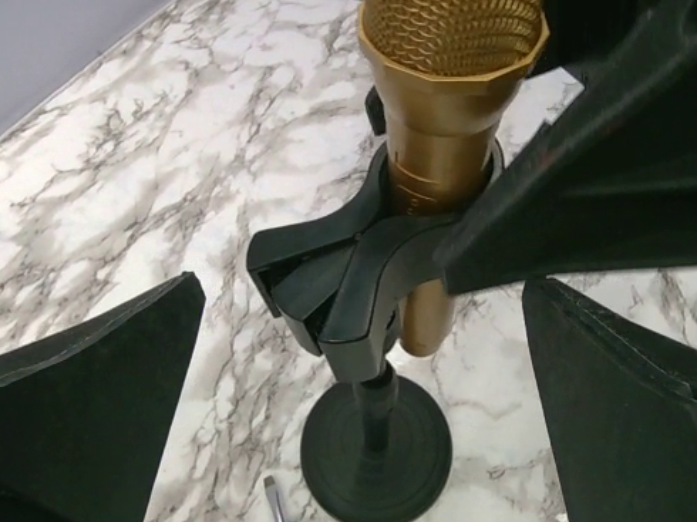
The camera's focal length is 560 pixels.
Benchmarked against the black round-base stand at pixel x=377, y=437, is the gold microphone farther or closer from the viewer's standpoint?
Closer
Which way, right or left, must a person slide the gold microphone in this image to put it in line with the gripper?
Left
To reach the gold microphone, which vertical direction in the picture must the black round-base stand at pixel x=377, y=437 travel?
Up
